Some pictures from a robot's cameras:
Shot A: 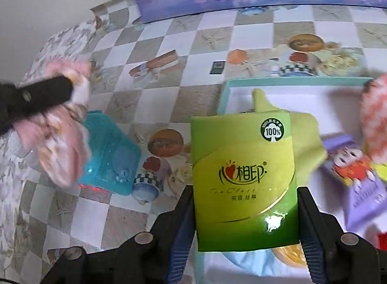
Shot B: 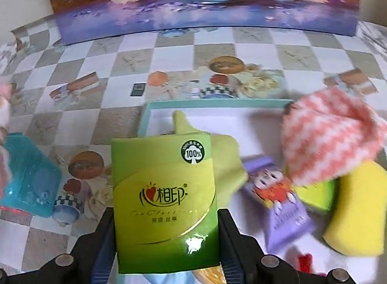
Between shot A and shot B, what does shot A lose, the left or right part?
right
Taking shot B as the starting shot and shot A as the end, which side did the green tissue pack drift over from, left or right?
left
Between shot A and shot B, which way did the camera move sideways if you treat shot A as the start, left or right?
right
